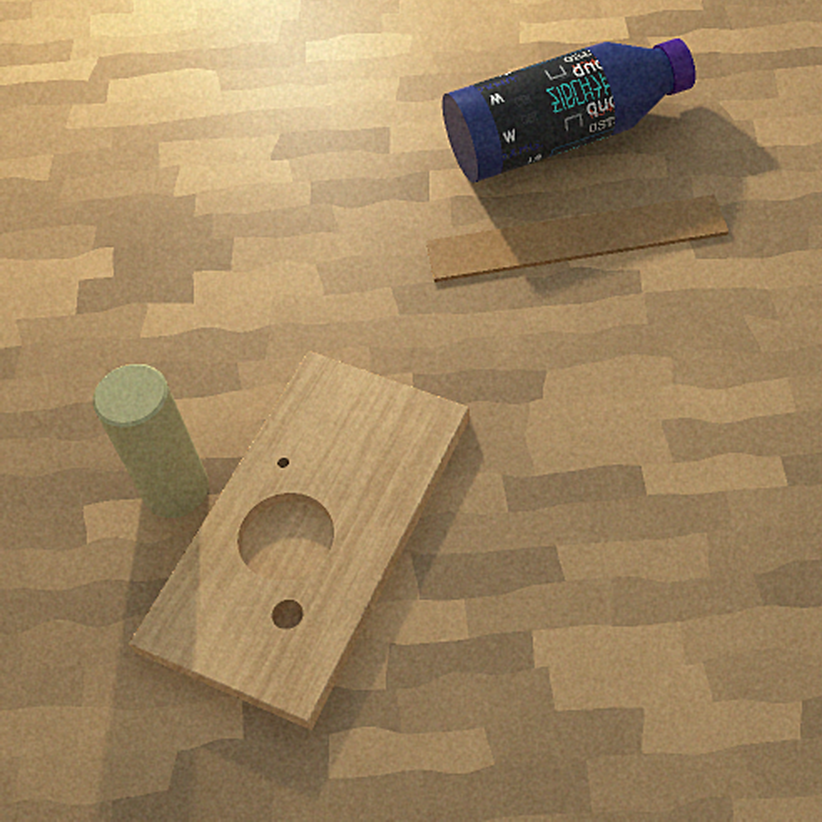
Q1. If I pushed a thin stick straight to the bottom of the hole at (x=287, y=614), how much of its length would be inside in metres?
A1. Around 0.01m.

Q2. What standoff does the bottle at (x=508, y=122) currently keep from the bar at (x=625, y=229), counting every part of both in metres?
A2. Around 0.03m.

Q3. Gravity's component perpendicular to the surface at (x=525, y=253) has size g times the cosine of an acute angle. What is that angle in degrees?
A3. Around 0°.

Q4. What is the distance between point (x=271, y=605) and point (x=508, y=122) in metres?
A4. Around 0.29m.

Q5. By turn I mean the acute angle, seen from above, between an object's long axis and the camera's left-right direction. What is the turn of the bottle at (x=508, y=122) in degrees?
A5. Around 21°.

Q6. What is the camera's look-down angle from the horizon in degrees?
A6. Around 58°.

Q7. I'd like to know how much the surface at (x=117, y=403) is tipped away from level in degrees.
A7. Around 0°.

